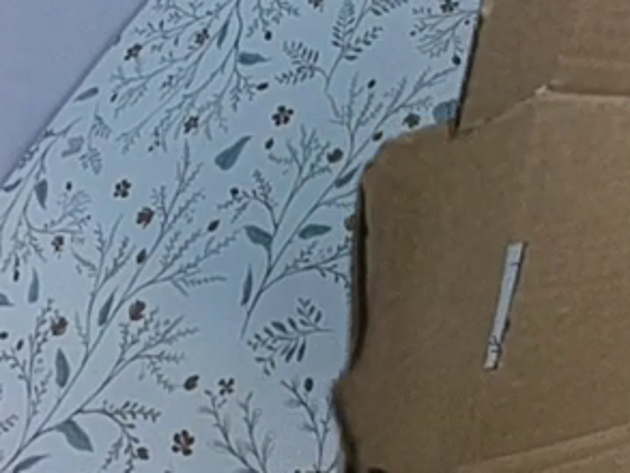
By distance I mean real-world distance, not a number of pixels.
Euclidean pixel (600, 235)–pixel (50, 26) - 57.6 centimeters.
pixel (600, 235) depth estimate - 14.6 centimeters.
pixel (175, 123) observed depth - 56.6 centimeters.
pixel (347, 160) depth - 47.9 centimeters.
